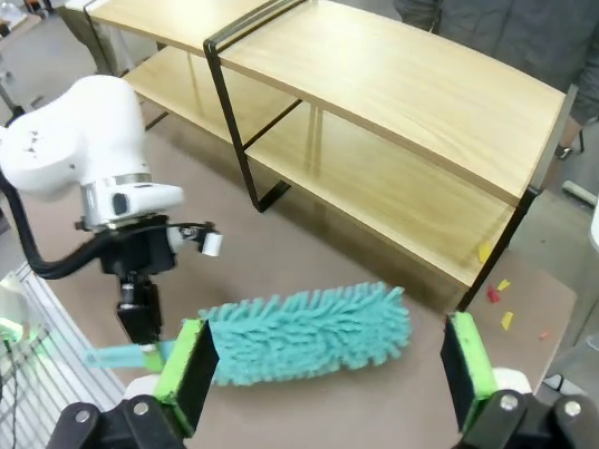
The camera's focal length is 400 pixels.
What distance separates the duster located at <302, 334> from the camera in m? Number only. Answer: 0.470
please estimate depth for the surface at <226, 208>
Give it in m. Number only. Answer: 0.770
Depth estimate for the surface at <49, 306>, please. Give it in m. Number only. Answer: 0.843
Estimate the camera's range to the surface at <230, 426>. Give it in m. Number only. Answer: 0.547
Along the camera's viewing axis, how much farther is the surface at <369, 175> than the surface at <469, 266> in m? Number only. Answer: 0.100
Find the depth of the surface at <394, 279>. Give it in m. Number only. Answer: 0.655
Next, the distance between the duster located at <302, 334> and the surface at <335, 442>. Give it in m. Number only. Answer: 0.195
